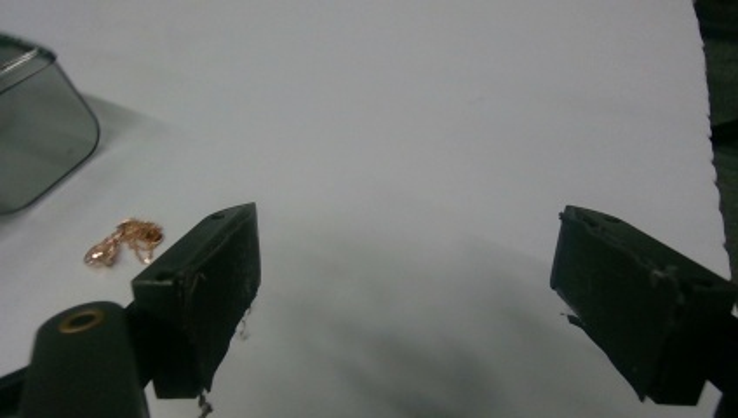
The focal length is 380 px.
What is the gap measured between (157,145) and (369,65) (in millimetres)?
128

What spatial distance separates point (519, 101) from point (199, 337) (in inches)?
7.83

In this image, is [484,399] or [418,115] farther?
[418,115]

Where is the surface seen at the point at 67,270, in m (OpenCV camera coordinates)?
(-0.117, 0.024, 0.146)

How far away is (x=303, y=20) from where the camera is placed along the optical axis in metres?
0.267

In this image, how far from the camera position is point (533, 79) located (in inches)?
8.64

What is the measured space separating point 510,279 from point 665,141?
120 millimetres

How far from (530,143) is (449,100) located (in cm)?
5.0

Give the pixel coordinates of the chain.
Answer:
[126,241]

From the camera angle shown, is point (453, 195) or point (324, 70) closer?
point (453, 195)

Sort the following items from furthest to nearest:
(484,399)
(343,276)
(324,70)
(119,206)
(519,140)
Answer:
1. (324,70)
2. (519,140)
3. (119,206)
4. (343,276)
5. (484,399)

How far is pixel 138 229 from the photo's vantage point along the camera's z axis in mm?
157

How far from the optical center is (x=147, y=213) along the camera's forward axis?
0.163 metres

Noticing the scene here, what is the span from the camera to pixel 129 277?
144 mm

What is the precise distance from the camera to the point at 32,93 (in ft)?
0.495

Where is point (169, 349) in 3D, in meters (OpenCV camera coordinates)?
(-0.033, 0.023, 0.063)

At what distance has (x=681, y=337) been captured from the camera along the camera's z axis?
0.208 ft

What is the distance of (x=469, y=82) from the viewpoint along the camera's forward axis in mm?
219
